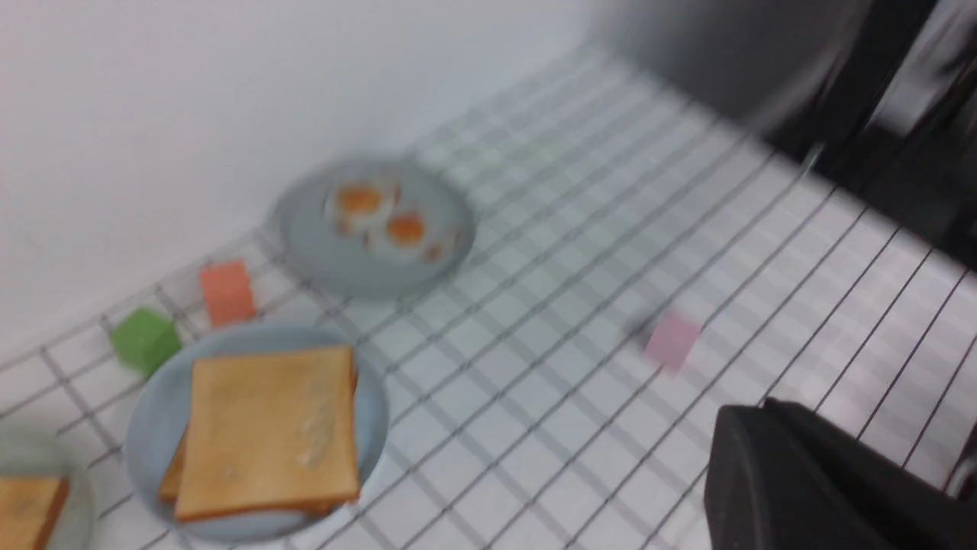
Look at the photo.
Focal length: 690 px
Q: Judging by true size rather than image size, which is smaller: the pink block at [676, 331] or the toast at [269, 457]? Format: JSON
A: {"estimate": "pink block"}
Q: Getting the pink block at [676, 331] to the toast means moving it which way on screen, right or left? Format: JSON
A: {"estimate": "left"}
Q: Camera-relative depth: does the egg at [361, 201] move closer or farther to get to the toast? Format: JSON
A: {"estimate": "closer"}
Q: i want the egg at [361, 201] where the pink block at [676, 331] is. how far left/right, up/down and forward/back in camera terms? Use centimetres. Roughly is fine. Positive means right and up and forward. Format: JSON
A: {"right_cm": 29, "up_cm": -12, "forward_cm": -8}
